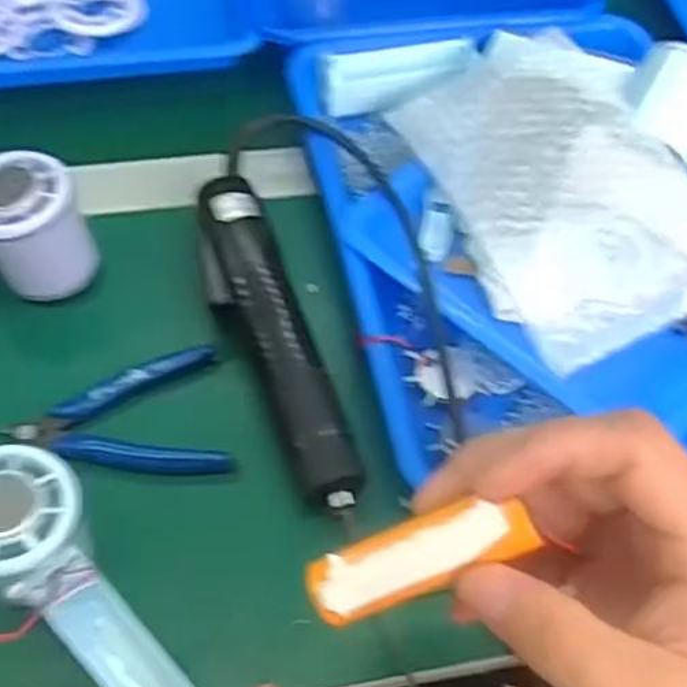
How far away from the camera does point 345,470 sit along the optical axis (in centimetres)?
39.3

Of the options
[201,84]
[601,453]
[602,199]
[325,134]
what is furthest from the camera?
[201,84]

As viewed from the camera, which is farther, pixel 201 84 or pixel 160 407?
pixel 201 84

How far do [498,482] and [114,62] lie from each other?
0.456 metres

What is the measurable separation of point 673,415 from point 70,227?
0.335m

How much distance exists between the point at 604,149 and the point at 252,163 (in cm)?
20.7

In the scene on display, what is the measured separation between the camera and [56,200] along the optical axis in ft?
1.415

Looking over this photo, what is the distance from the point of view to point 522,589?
0.231 metres

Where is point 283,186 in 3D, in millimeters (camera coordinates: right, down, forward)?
(-35, -92, 506)

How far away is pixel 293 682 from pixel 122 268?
259mm

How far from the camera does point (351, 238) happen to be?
0.464 m

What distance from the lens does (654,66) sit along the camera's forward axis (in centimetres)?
51.1

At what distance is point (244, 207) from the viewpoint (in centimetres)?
46.8

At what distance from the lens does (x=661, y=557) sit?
0.232 meters

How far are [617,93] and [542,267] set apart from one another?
13.3cm

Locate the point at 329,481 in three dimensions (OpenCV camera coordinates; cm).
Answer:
(-0.7, 6.7, 39.2)

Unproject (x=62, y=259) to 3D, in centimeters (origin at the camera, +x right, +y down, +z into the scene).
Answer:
(-15.0, -4.3, 44.9)

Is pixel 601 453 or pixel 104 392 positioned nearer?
pixel 601 453

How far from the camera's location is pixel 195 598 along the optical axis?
1.403 feet

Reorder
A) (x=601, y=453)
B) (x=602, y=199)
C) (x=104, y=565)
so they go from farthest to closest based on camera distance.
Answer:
(x=602, y=199) → (x=104, y=565) → (x=601, y=453)

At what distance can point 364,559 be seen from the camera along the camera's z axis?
9.66 inches

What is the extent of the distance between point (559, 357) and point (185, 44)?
344 millimetres

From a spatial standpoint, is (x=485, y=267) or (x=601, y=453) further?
(x=485, y=267)
